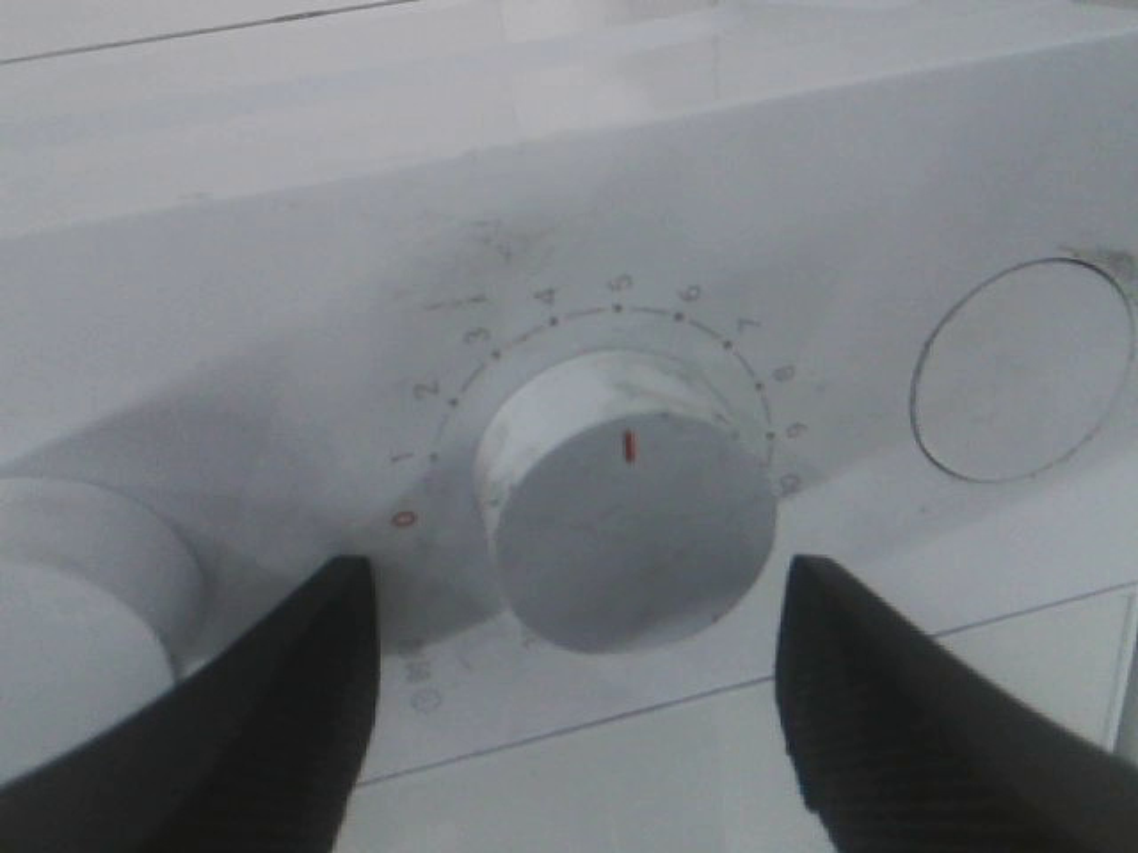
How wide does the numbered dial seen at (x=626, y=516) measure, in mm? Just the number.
35
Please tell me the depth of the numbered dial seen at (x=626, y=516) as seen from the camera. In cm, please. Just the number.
10.7
